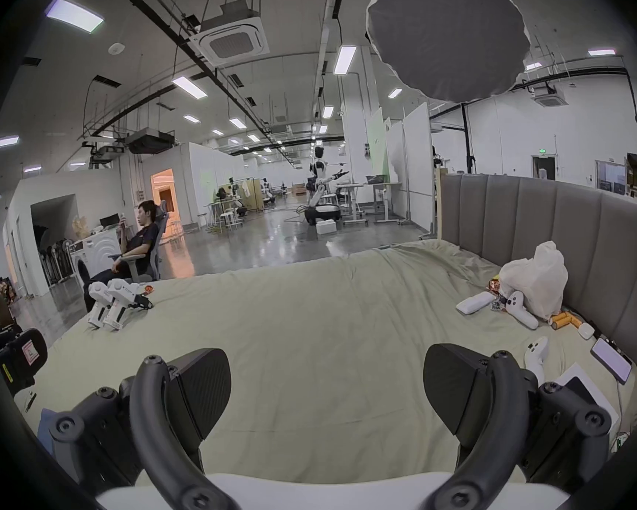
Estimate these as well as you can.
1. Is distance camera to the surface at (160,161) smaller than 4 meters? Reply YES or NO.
NO
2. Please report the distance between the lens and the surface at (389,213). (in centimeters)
~418.1 centimeters
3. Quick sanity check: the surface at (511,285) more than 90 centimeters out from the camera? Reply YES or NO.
NO
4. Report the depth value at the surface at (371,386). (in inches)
~13.2 inches
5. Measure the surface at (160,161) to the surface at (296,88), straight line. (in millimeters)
~5246 millimeters
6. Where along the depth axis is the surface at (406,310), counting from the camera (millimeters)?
~531 millimeters
